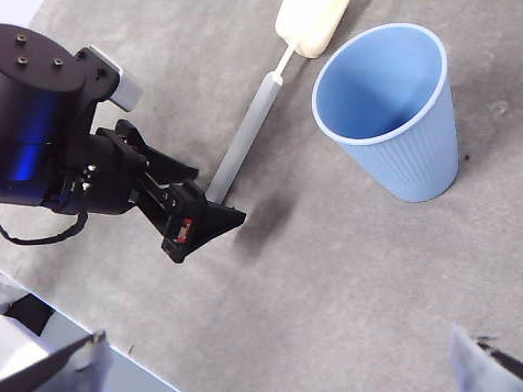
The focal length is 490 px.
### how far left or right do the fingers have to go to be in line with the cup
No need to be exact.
3 inches right.

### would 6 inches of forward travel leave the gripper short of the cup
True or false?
True.

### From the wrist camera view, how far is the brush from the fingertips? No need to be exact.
Around 14 inches.

